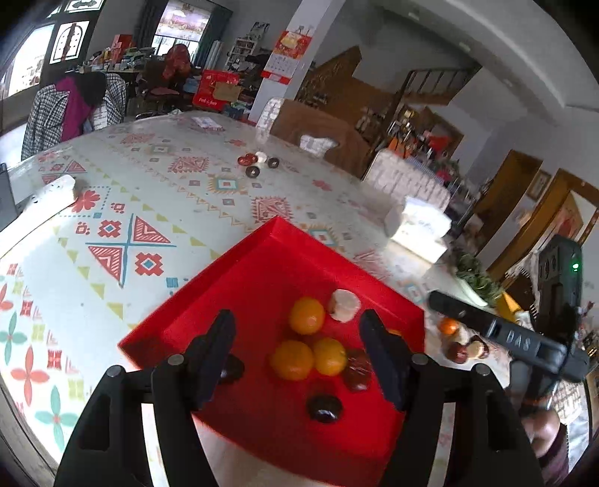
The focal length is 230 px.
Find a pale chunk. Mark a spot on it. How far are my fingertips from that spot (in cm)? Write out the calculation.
Where the fingertips would meet: at (298, 312), depth ≈ 13.1 cm
Pale chunk: at (344, 305), depth ≈ 23.2 cm
Ahead = object depth - fingertip depth = 23.2 - 13.1 = 10.1 cm
Right of the fingertips ≈ 4.9 cm
Down from the fingertips ≈ 2.1 cm
Total distance = √(ahead² + right² + down²) = √(10.1² + 4.9² + 2.1²) = 11.4 cm
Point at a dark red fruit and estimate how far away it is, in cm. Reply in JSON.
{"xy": [358, 369], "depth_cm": 18.3}
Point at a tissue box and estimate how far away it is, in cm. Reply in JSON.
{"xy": [419, 229], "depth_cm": 43.7}
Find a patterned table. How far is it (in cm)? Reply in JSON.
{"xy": [150, 210], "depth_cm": 25.3}
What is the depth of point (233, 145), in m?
0.513
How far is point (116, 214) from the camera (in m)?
0.221
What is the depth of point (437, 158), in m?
2.507
